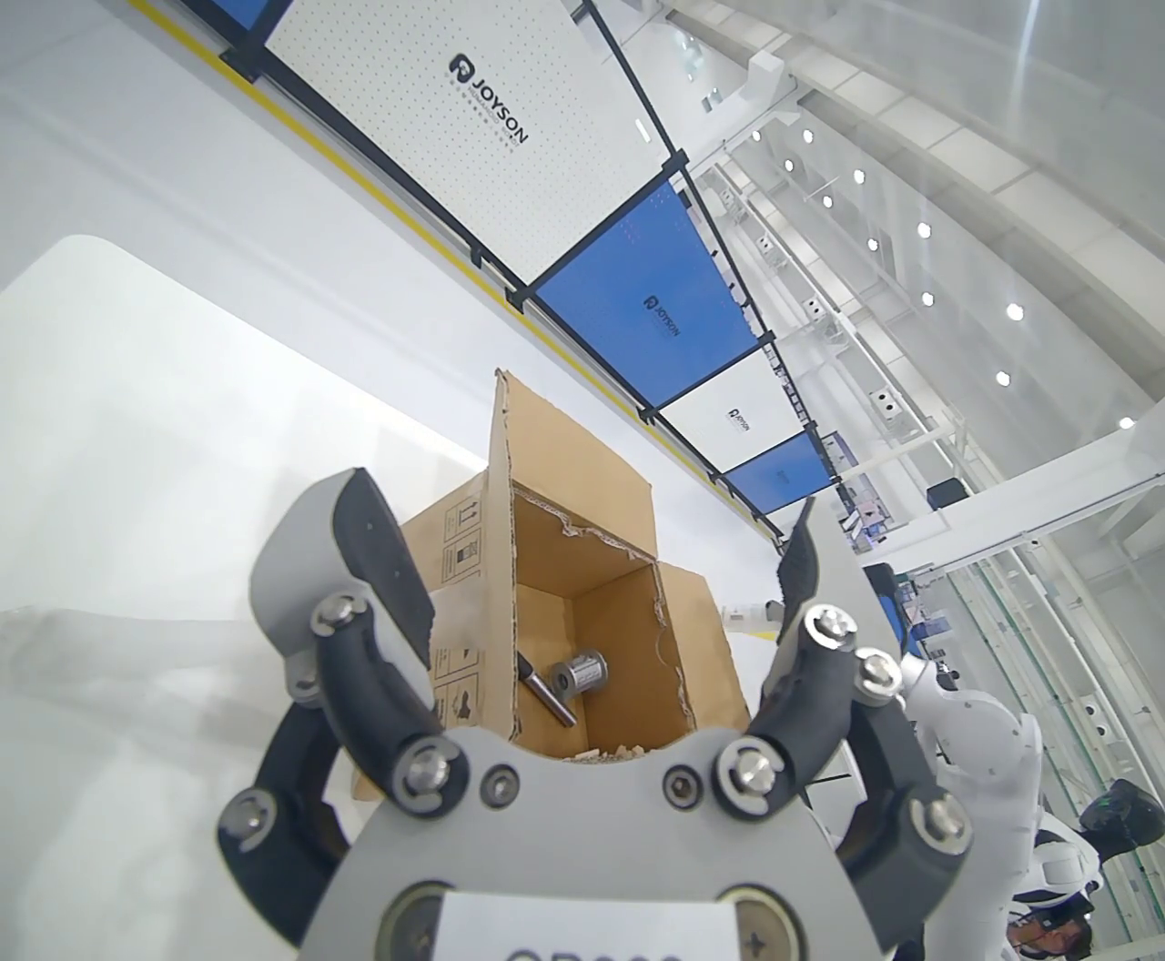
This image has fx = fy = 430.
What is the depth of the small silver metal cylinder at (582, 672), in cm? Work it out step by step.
Actual size ≈ 7.3 cm
Opposite edges: (552, 684), (606, 663)
Size in the image = √((606 − 552)² + (684 − 663)²) = 58 px
Depth = focal length × actual size / size in the image = 430 × 7.3 / 58 = 54.1 cm
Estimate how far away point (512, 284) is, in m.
2.428
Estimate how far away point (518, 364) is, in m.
2.259
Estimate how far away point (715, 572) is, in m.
3.267
